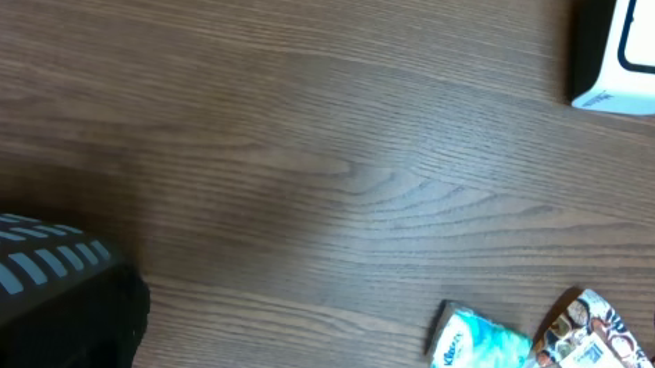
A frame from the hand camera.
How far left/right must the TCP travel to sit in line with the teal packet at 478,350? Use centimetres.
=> Right: 8.1cm.
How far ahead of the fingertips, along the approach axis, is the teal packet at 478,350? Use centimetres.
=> ~17.5cm.
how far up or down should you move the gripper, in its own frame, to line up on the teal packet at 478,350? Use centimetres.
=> Down: 24.2cm.
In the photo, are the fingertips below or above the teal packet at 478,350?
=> Above.
